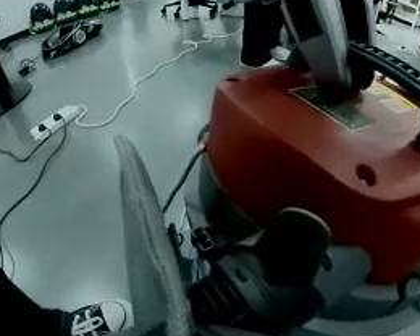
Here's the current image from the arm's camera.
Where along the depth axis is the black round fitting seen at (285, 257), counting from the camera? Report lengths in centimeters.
12.1 centimeters.
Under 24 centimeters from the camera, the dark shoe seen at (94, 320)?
No.
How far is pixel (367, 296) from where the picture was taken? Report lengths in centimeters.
14.7 centimeters.
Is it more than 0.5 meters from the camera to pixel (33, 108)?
Yes.
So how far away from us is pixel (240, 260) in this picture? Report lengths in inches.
5.3 inches.
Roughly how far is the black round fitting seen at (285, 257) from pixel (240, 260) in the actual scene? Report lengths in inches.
1.0 inches.
